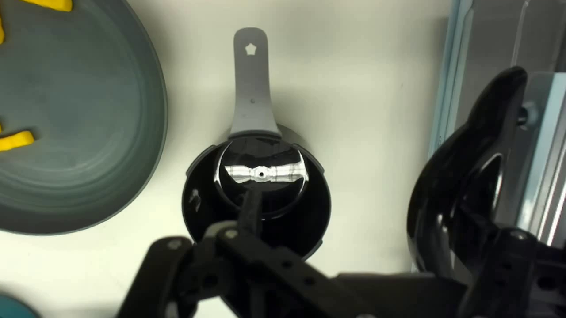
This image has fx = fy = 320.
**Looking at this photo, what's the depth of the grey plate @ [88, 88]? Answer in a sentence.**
Seen from the camera, the grey plate @ [88, 88] lies at a depth of 0.293 meters.

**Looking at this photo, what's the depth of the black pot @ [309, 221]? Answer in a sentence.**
Seen from the camera, the black pot @ [309, 221] lies at a depth of 0.287 meters.

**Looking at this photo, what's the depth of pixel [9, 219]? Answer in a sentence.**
Seen from the camera, pixel [9, 219] lies at a depth of 0.304 meters.

